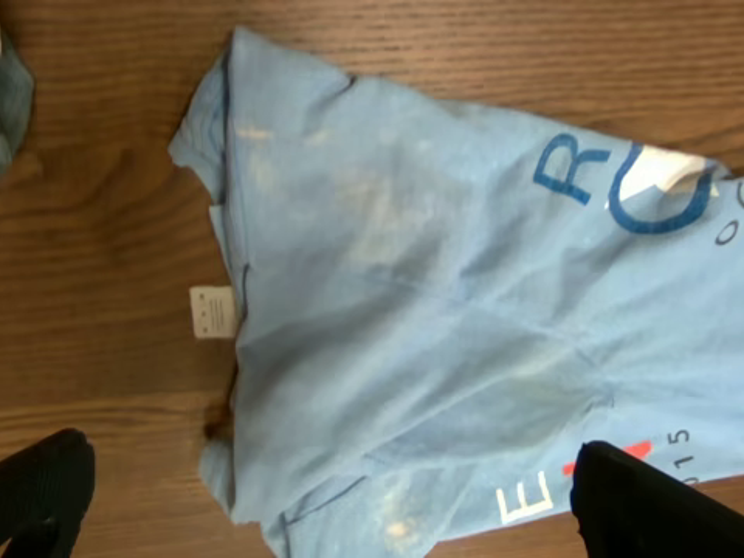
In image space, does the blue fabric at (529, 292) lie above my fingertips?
yes
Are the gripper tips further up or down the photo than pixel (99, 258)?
down
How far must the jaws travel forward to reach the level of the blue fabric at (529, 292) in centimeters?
approximately 16.3 cm
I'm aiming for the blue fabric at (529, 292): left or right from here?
right
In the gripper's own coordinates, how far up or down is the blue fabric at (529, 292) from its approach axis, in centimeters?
4.9 cm down
